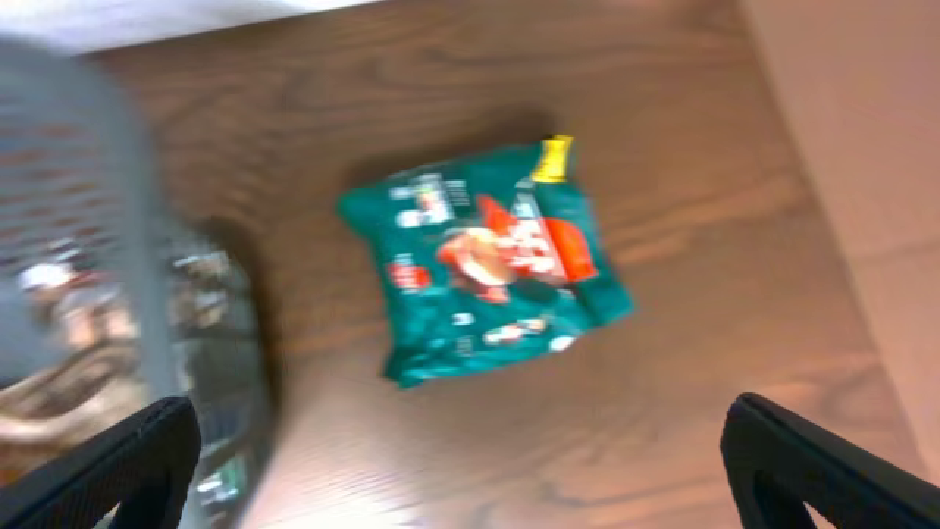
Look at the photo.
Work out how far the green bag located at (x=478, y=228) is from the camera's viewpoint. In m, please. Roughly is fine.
Estimated at 0.41 m.
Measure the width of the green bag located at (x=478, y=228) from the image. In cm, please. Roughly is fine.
Approximately 21 cm.
